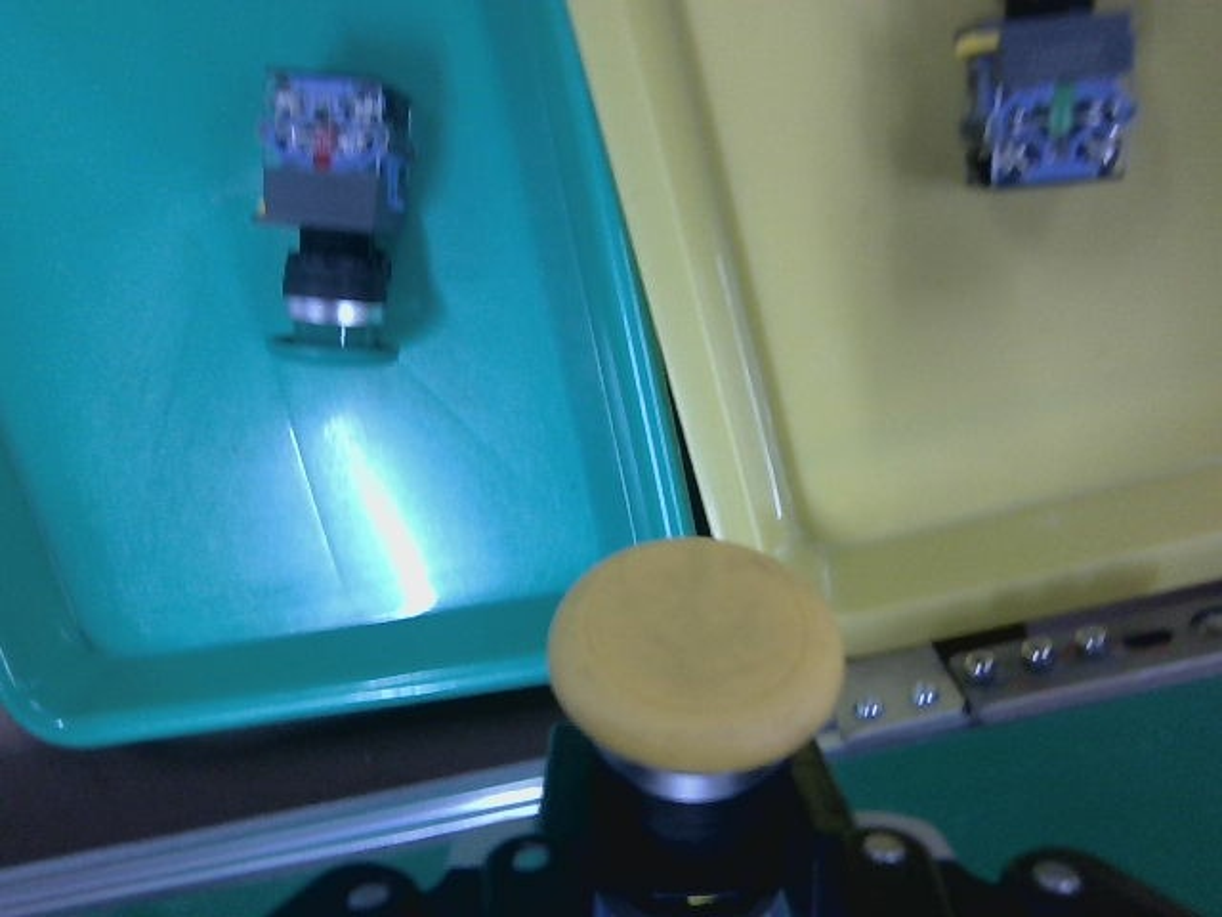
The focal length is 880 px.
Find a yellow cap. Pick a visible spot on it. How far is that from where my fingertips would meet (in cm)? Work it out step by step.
Where the fingertips would meet: at (682, 784), depth ~ 16.0 cm
Yellow cap: at (694, 654), depth ~ 12.3 cm
Ahead = object depth - fingertip depth = 12.3 - 16.0 = -3.7 cm
Right of the fingertips ~ -0.1 cm
Down from the fingertips ~ -3.2 cm
Total distance = sqrt(ahead**2 + right**2 + down**2) = sqrt((-3.7)**2 + (-0.1)**2 + (-3.2)**2) = 4.9 cm
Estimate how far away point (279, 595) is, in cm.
31.2
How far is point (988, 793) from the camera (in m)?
0.23
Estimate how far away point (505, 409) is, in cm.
28.6
